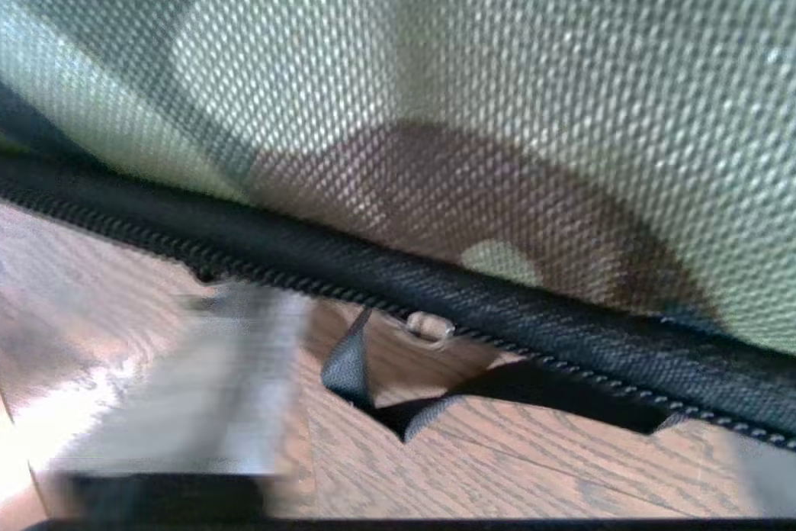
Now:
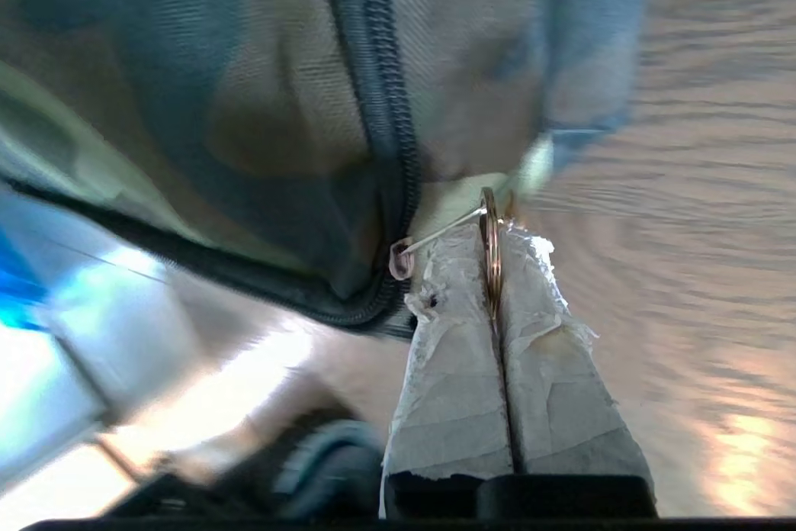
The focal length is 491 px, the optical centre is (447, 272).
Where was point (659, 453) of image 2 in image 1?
out of view
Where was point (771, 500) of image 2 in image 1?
out of view
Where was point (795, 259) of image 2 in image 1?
out of view
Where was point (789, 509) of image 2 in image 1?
out of view
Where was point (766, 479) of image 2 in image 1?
out of view
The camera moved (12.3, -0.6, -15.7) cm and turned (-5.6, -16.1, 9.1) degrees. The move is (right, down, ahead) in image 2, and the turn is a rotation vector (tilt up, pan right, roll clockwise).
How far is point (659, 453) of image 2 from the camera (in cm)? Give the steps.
Same point in image 1: out of view, so can't triangulate
Depth by eye ~ 31.8 cm
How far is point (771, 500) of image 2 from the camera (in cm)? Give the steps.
Same point in image 1: out of view, so can't triangulate
Depth by eye ~ 28.3 cm
